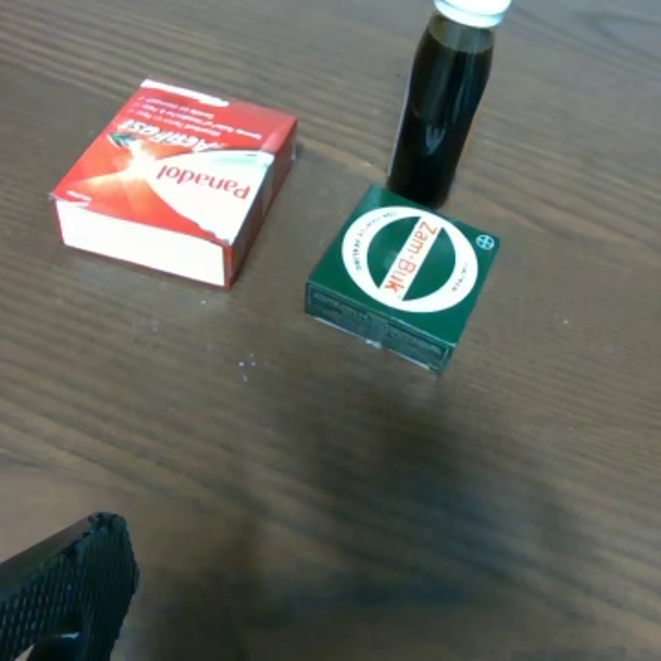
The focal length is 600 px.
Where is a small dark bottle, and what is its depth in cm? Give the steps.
Position in the image: (456, 52)
Edges: (408, 86), (477, 106)
Apparent span = √((477 - 408)² + (106 - 86)²) = 72 px
Real span ≈ 3.0 cm
Distance from the camera = focal length × real span / apparent span = 600 × 3.0 / 72 = 25.0 cm
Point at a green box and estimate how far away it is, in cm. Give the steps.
Position in the image: (399, 276)
Edges: (331, 245), (472, 307)
Apparent span = √((472 - 331)² + (307 - 245)²) = 154 px
Real span ≈ 6.2 cm
Distance from the camera = focal length × real span / apparent span = 600 × 6.2 / 154 = 24.2 cm
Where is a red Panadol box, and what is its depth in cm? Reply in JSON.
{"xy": [166, 191], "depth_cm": 23.4}
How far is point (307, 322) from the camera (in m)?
0.24
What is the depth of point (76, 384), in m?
0.21
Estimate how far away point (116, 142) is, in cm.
24.3
